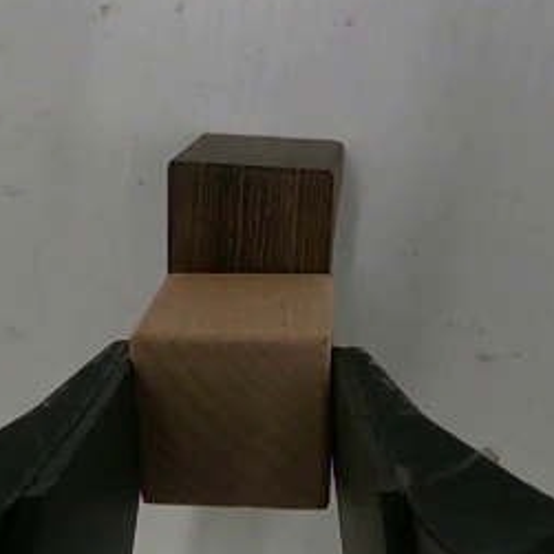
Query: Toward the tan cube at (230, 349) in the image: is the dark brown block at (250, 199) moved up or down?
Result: Down.
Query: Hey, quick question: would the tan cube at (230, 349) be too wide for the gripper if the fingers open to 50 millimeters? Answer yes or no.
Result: No.
